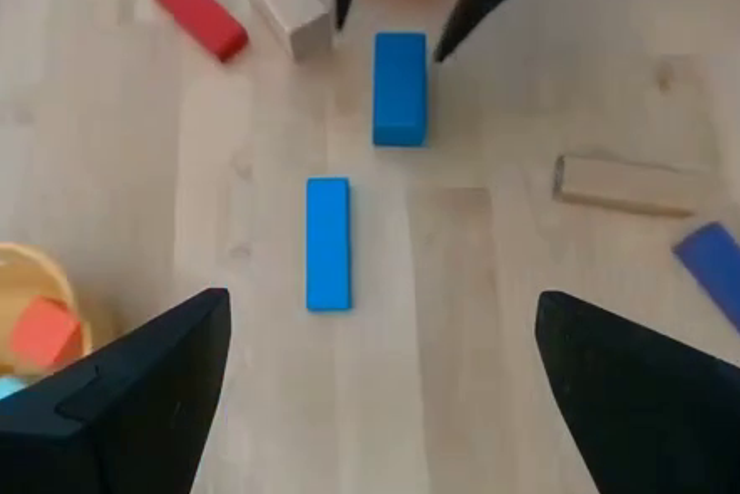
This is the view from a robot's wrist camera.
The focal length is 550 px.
<question>Looking at this wrist camera image, in which direction, left or right, would the blue brick located at (397, 87) have to be shifted to sit in line with the gripper?
Options: left | right</question>
<answer>left</answer>
<question>Would a 100 millimeters advance along the gripper axis move the fingertips beyond the level of the blue brick located at (397, 87)?
Options: Yes | No</question>
<answer>No</answer>
